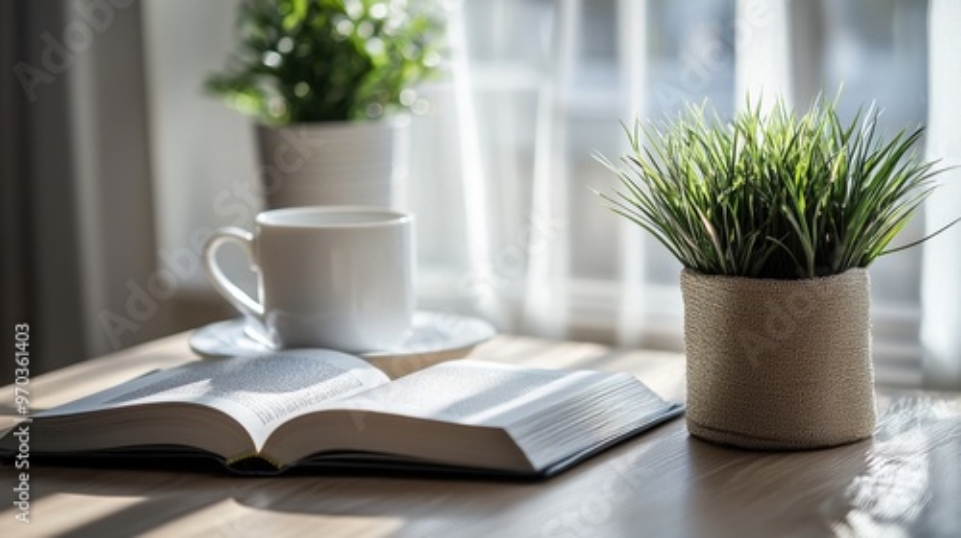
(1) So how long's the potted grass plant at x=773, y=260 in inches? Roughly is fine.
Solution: 6 in
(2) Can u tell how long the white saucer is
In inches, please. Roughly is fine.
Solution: 6 in
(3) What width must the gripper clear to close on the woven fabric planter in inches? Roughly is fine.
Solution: 3 in
